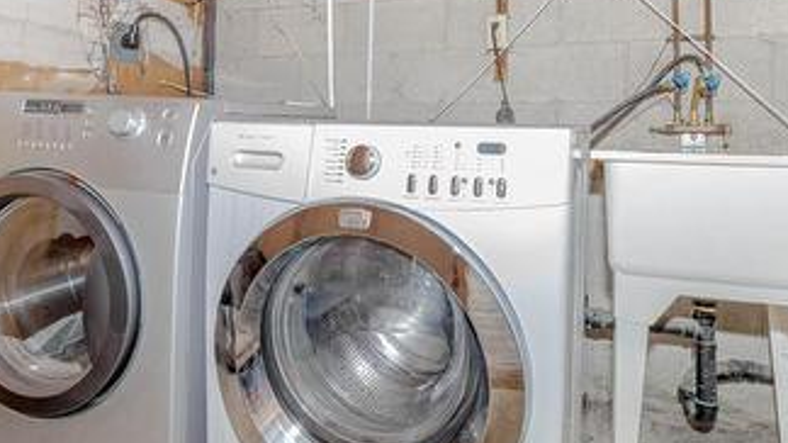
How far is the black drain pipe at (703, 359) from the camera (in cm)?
156.3
